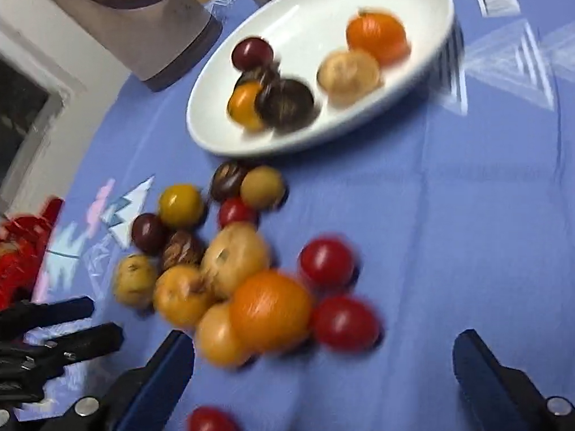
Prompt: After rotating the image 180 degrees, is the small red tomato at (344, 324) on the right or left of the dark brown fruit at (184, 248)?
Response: Left

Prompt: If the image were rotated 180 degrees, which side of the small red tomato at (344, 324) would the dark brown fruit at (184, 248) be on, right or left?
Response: Right

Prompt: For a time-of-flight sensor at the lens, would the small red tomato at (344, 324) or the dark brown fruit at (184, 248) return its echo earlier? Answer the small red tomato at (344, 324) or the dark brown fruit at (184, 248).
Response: The small red tomato

